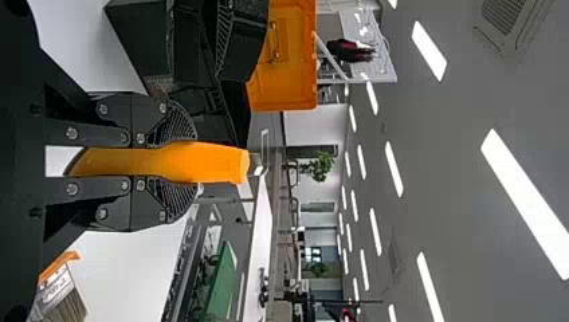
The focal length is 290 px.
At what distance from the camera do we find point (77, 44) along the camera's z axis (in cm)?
38.3

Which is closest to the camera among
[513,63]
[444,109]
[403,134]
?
[513,63]

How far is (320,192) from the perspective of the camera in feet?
33.81

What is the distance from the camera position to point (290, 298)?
715.3cm

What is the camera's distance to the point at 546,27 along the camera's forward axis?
2084 millimetres

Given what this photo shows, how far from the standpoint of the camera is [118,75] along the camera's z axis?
466mm

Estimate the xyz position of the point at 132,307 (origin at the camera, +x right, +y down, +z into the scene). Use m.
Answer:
(-0.256, 0.242, 0.471)

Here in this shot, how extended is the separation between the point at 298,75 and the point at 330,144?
9411mm

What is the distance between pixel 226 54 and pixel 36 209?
0.463ft

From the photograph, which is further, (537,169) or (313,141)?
(313,141)

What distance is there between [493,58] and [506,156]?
0.99 meters

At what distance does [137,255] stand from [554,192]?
260.6 cm

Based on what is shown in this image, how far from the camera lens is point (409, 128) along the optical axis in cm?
503.0

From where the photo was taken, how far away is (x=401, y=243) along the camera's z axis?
5.54 m

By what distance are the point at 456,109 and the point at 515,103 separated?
39.91 inches

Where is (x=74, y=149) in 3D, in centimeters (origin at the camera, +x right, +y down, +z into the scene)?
(-27.6, -1.3, 37.1)

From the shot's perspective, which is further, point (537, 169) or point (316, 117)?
point (316, 117)

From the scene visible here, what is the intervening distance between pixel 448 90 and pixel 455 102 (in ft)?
0.77

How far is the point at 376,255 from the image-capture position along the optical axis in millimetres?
7576

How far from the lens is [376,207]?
24.323 feet

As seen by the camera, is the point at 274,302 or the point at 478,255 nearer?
the point at 478,255

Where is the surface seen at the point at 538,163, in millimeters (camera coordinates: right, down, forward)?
(1863, 24, 2154)

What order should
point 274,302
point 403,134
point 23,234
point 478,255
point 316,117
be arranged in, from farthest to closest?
point 316,117, point 274,302, point 403,134, point 478,255, point 23,234
